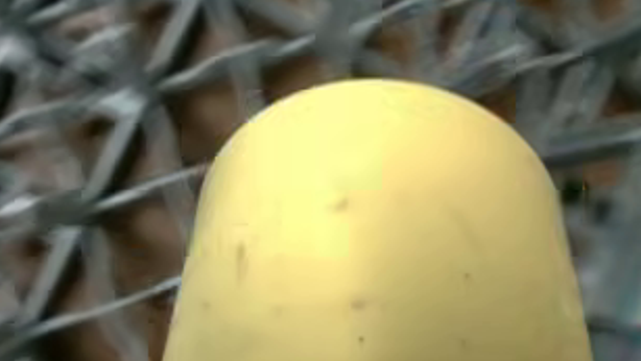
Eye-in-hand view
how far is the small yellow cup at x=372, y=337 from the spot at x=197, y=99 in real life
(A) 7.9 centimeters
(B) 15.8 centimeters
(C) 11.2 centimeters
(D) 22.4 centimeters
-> D
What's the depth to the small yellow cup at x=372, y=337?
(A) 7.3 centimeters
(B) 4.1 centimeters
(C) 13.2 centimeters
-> A
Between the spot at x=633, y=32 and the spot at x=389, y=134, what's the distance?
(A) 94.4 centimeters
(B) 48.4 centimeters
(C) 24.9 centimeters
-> C
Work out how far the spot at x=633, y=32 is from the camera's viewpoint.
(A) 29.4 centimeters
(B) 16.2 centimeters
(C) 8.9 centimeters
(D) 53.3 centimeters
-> A
